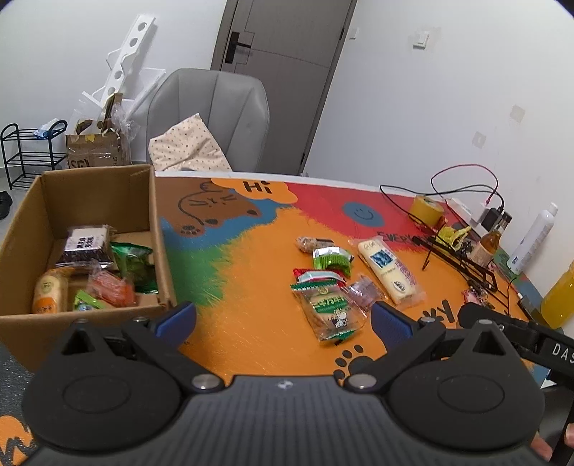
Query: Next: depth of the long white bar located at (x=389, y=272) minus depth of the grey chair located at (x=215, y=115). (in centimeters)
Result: -60 cm
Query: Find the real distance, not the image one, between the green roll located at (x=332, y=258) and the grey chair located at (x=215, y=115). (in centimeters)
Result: 87 cm
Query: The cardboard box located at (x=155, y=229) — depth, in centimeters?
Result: 21 cm
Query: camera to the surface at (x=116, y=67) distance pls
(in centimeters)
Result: 118 cm
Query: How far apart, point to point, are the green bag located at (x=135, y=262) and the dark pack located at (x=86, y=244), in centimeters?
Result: 7 cm
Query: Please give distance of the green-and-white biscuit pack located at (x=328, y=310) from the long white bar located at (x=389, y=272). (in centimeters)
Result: 13 cm
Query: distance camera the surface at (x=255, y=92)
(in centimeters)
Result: 92 cm
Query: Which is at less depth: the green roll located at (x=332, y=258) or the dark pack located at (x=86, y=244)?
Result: the dark pack
